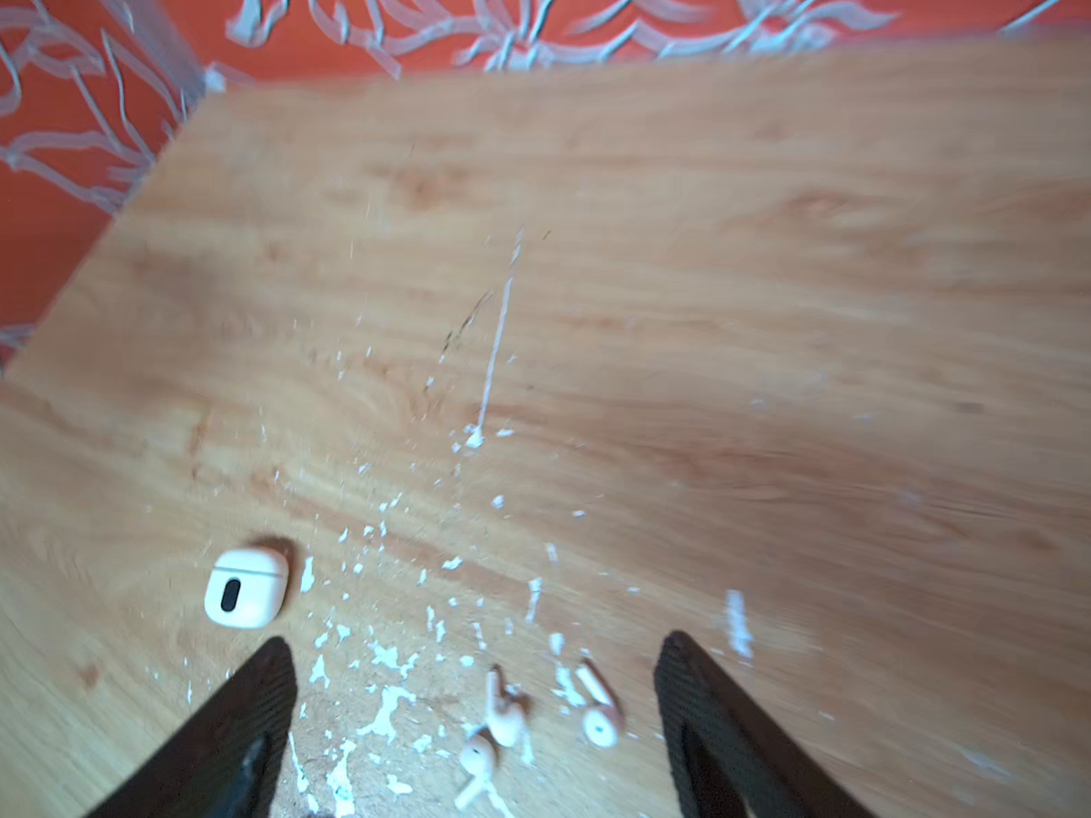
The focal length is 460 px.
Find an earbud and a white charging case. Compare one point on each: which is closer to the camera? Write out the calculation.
Earbud: at (604, 720), depth ≈ 22.6 cm
White charging case: at (249, 574), depth ≈ 29.5 cm
Compare the depths: 22.6 < 29.5
Closer: earbud
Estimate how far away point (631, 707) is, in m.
0.227
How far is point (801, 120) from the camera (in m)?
0.341
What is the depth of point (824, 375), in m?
0.265
